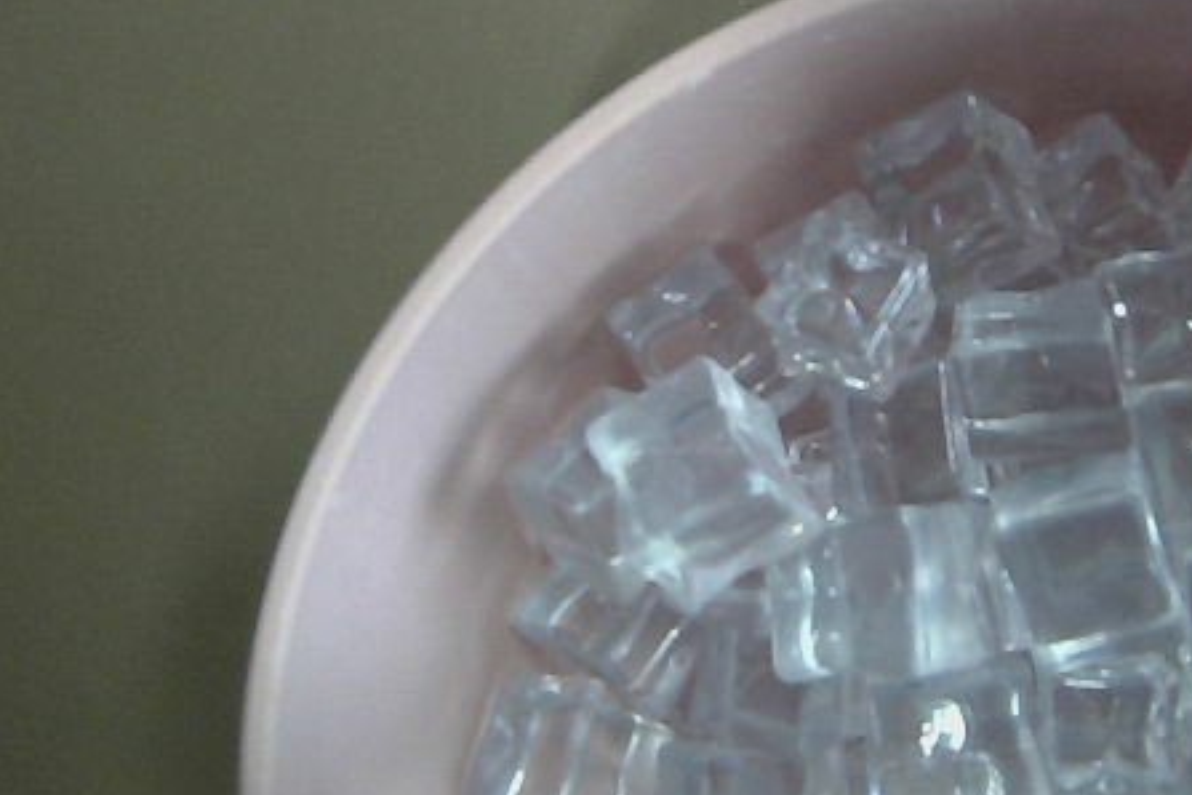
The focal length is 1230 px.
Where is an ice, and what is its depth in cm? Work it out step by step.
Pixel: (561, 777)
Edges: (478, 748), (654, 790)
Apparent size = sqrt((654 - 478)**2 + (790 - 748)**2) = 181 px
Actual size ~ 2.8 cm
Depth = focal length * actual size / apparent size = 1230 * 2.8 / 181 = 19.0 cm
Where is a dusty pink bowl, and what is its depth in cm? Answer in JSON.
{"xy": [1190, 33], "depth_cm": 15.5}
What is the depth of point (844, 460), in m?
0.18
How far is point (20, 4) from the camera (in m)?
0.24
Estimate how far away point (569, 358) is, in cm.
18.9
